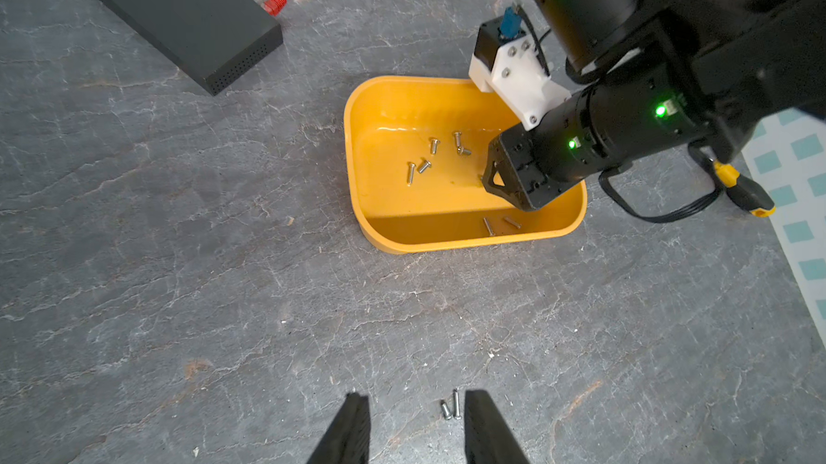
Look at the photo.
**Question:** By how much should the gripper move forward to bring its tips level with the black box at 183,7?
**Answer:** ~30.8 cm

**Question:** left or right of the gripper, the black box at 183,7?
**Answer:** Left

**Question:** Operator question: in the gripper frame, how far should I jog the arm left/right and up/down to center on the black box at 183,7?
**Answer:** Left by 22.5 cm / up by 13.9 cm

